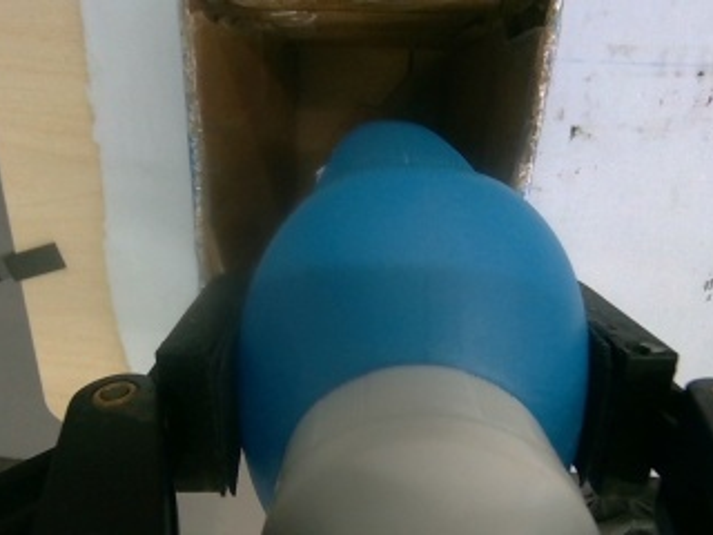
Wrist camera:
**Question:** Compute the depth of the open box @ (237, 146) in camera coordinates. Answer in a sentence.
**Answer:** The photo places the open box @ (237, 146) at a depth of 0.179 m.

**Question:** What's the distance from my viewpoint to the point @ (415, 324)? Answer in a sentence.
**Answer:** The point @ (415, 324) is at a depth of 0.069 m.

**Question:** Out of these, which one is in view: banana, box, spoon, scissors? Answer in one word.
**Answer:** Box

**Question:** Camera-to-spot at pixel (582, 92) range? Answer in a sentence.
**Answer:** From where the picture was taken, the spot at pixel (582, 92) is about 0.295 m away.

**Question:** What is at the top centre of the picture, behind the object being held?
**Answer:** An open cardboard box

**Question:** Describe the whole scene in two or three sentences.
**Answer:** A black gripper holds a rounded blue object with a pale grey or whitish part nearest the camera. Beyond it is an open cardboard box with a brown interior. The box rests on a pale, marked surface, with light wood visible on the left.

